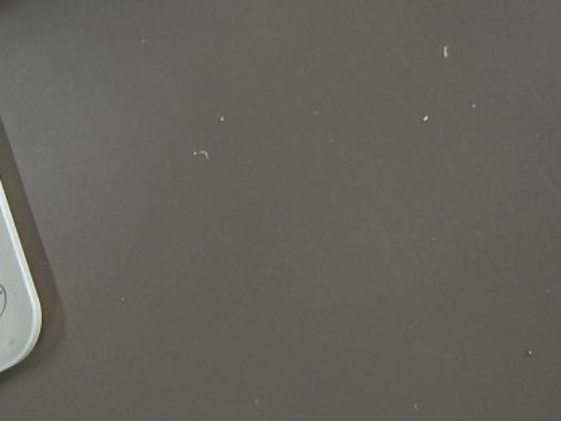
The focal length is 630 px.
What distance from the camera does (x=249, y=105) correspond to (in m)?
0.401

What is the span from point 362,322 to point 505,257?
8.9 centimetres

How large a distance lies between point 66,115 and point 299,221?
0.190 m

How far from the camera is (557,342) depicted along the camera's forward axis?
13.04 inches

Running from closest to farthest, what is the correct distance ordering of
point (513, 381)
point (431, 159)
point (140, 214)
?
point (513, 381) → point (431, 159) → point (140, 214)

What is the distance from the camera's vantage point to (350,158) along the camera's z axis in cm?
37.7

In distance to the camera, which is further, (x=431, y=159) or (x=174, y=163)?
(x=174, y=163)

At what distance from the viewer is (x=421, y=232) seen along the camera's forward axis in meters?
0.359

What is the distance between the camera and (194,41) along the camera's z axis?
41.8 centimetres

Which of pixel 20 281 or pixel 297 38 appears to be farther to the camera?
pixel 20 281

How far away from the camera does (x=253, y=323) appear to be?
15.34 inches

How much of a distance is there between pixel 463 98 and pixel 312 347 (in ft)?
0.562

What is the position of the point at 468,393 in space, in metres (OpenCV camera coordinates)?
(0.104, 0.101, 0.345)

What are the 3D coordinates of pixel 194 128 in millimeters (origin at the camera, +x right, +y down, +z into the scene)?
(-57, -54, 414)

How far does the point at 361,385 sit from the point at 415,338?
1.65 inches

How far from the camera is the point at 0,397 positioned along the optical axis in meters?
0.448

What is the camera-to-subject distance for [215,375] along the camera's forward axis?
0.396m

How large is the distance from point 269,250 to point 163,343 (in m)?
0.093

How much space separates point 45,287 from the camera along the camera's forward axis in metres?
0.443

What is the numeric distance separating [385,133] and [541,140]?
88mm

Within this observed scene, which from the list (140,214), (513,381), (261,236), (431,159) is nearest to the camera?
(513,381)

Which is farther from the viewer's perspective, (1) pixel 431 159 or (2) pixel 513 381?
(1) pixel 431 159

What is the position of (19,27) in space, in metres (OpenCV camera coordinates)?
(-0.194, -0.137, 0.469)
